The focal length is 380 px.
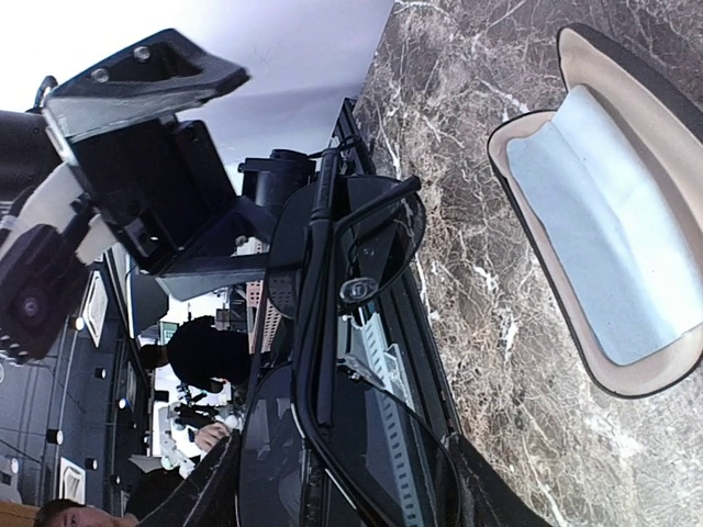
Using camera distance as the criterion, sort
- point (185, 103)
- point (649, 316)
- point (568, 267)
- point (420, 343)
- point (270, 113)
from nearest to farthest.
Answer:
point (185, 103), point (649, 316), point (568, 267), point (420, 343), point (270, 113)

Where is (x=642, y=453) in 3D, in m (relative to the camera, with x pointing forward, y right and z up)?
(0.125, 0.145, -0.091)

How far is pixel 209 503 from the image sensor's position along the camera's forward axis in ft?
0.198

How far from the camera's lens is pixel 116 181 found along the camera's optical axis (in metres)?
0.144

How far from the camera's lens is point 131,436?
4246mm

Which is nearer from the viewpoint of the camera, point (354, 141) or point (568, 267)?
point (568, 267)

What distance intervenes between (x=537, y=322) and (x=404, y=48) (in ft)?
1.129

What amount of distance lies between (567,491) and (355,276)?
0.603ft

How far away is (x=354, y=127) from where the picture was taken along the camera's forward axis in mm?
541

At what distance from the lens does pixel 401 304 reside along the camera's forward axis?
0.372 m

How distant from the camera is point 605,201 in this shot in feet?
0.501

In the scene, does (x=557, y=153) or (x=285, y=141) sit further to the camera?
(x=285, y=141)

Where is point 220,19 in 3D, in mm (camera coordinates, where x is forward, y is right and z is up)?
(442, -173, 351)

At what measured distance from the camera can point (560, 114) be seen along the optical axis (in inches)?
6.79

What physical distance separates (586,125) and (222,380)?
2.962 metres

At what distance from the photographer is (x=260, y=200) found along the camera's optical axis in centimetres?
41.2

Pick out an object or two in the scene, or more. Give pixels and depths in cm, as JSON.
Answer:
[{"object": "open black case", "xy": [556, 288], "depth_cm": 14.7}]

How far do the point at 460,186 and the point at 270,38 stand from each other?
387 millimetres
